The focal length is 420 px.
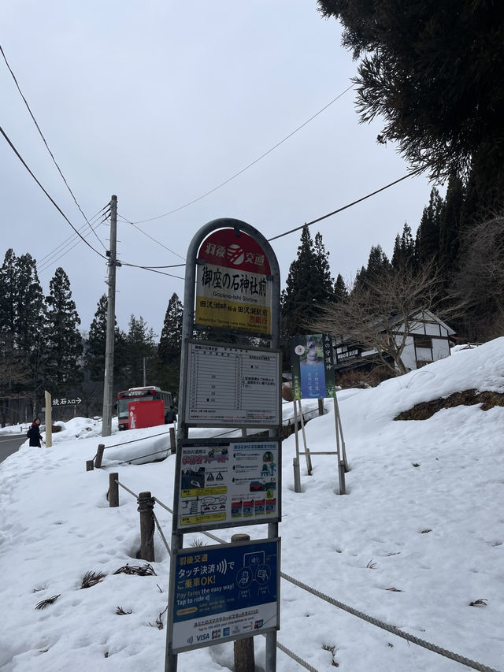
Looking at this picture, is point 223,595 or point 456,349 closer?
point 223,595

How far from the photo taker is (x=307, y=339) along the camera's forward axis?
29.0 ft

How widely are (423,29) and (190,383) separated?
15.4ft

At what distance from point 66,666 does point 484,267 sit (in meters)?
18.6

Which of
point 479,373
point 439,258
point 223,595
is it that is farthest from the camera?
point 439,258

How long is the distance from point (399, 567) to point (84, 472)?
7.59m

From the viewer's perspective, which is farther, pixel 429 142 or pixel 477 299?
pixel 477 299

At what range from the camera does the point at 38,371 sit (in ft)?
136

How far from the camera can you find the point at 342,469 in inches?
295

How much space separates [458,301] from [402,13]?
33.6 meters

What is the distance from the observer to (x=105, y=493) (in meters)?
7.85

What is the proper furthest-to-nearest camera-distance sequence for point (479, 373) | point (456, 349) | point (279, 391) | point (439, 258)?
point (439, 258), point (456, 349), point (479, 373), point (279, 391)

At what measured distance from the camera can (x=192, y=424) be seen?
2.33 metres

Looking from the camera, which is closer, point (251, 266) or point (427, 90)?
point (251, 266)

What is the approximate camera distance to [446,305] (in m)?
39.3

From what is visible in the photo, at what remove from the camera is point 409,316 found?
2411cm

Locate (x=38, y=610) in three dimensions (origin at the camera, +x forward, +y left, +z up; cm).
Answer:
(379, 191, -246)

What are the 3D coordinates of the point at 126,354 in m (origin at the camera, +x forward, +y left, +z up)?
(57.03, 16.89, -2.54)

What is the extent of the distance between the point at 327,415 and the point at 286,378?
23.0 metres

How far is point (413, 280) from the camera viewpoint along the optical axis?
23.5m

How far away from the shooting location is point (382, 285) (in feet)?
79.7

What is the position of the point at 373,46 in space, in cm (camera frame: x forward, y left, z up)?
(618, -177, 421)

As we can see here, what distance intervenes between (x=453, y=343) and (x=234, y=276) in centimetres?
4351
